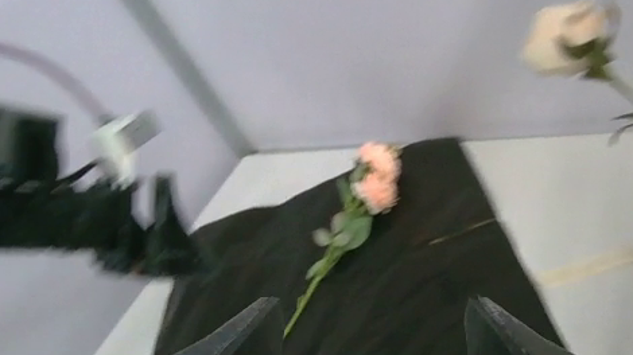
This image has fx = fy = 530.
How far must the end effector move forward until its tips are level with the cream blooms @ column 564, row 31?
Approx. 7.2 in
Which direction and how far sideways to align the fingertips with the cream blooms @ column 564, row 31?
Right by 4.0 in
